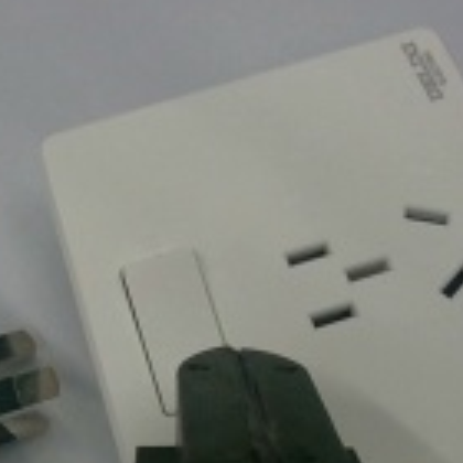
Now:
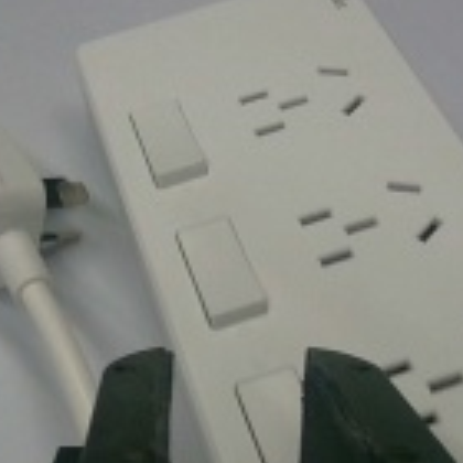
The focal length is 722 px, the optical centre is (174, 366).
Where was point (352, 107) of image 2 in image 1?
[458, 283]
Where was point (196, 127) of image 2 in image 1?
[223, 303]
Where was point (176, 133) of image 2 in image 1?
[193, 315]
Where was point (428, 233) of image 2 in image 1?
out of view
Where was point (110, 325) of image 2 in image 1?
out of view
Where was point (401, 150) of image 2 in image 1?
out of view
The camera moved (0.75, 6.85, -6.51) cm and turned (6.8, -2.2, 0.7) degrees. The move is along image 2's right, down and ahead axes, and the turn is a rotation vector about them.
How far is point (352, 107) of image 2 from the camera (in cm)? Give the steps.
Match in image 1: (458, 283)
Lens distortion: small
With the camera's turn undone = (458, 283) rotated by (-6.8, 2.2, -0.7) degrees = (488, 365)
Parallax in y = 365 - 107 = 258 px
Pixels from centre = 365 - 366 = -1 px
Depth = (focal length × move down - pixels from centre × move ahead) / parallax = (722 × 6.85 - (-1) × (-6.51)) / 258 = (4945.7 - 6.51) / 258 = 4939.19 / 258 = 19.1 cm
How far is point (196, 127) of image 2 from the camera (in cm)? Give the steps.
Match in image 1: (223, 303)
Lens distortion: small
With the camera's turn undone = (223, 303) rotated by (-6.8, 2.2, -0.7) degrees = (251, 388)
Parallax in y = 388 - 127 = 261 px
Pixels from centre = 388 - 366 = 22 px
Depth = (focal length × move down - pixels from centre × move ahead) / parallax = (722 × 6.85 - 22 × (-6.51)) / 261 = (4945.7 - (-143.22)) / 261 = 5088.92 / 261 = 19.5 cm
